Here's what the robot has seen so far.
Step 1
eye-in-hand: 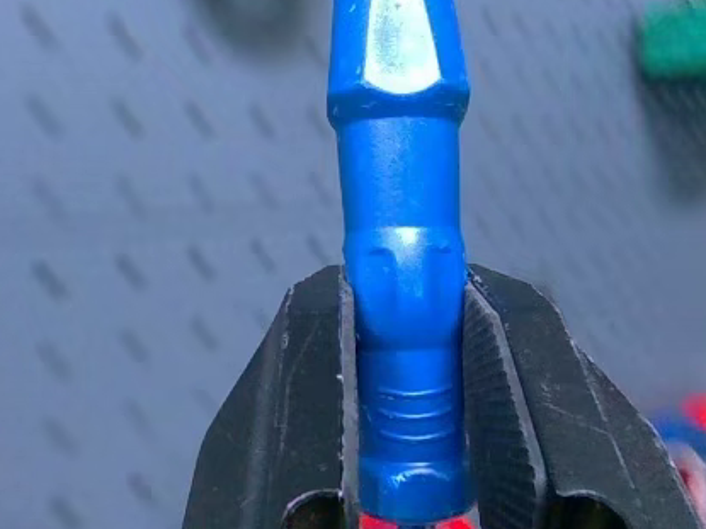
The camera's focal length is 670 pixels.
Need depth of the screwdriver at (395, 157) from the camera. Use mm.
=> 94 mm.
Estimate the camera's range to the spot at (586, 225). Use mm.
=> 445 mm.
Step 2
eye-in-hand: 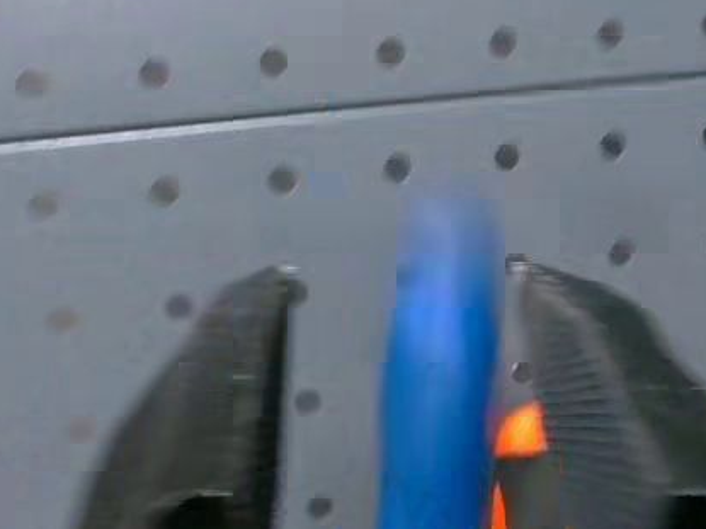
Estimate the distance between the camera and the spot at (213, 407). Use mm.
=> 70 mm.
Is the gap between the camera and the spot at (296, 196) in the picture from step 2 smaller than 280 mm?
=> Yes.
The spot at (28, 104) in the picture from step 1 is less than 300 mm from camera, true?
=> Yes.
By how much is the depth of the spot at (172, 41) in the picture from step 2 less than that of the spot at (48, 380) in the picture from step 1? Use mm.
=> 109 mm.
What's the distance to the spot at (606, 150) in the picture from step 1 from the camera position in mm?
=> 447 mm.
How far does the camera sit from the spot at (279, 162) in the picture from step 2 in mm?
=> 149 mm.
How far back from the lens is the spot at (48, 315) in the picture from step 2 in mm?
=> 146 mm.
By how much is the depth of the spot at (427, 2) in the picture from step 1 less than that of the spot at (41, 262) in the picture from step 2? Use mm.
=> 49 mm.
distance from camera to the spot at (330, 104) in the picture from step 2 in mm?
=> 149 mm.
